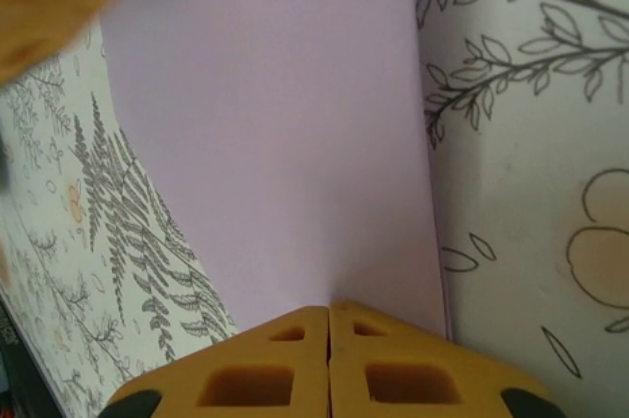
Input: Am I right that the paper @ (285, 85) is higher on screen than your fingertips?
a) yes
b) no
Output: a)
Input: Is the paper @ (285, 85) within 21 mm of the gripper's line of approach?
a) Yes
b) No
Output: b)
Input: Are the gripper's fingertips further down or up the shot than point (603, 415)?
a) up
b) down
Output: a)
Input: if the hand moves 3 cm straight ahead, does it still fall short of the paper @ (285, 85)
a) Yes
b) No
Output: b)
